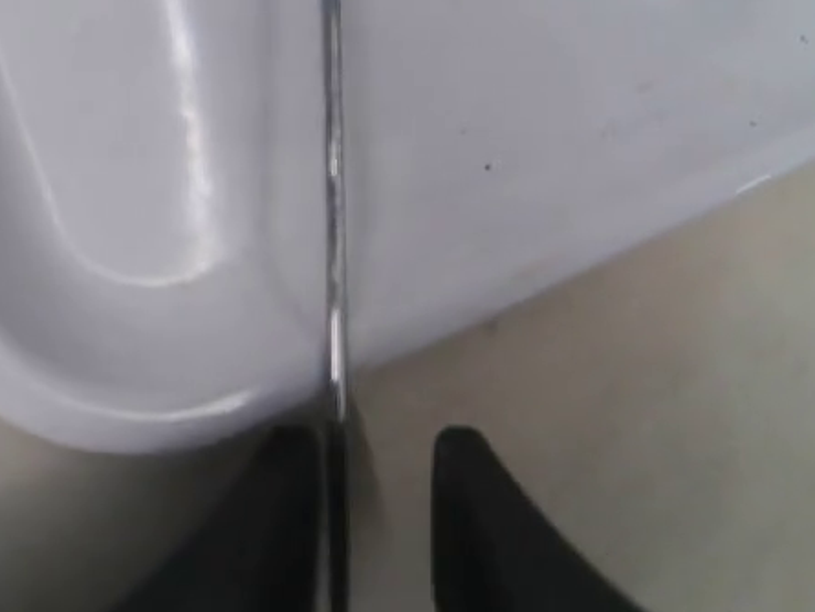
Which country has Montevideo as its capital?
Uruguay
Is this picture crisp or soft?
It is soft and somewhat blurry, with little fine detail.
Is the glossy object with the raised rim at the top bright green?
No, it is white or pale grey with a slight lilac tint.
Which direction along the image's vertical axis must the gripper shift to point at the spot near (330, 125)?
Up
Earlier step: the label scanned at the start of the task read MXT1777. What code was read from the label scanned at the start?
MXT1777
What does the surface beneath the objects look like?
It is a plain, beige-grey surface with faint mottling.
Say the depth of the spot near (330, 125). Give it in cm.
13cm
